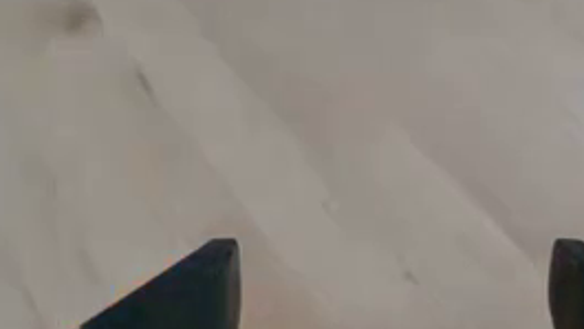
(1) For my depth test, please say which of the spot at pixel (42, 32) and the spot at pixel (208, 190) is the farther object.
Solution: the spot at pixel (42, 32)
(2) What's the straight distance from the spot at pixel (76, 232) over to the spot at pixel (278, 104)? Roughly is fine.
Solution: 15 cm
(3) What distance is there between the spot at pixel (42, 32) and the spot at pixel (208, 190)? Roughly is fine.
Solution: 21 cm
(4) Check: the spot at pixel (76, 232) nearer than 20 cm to camera? Answer yes or no.
Solution: no
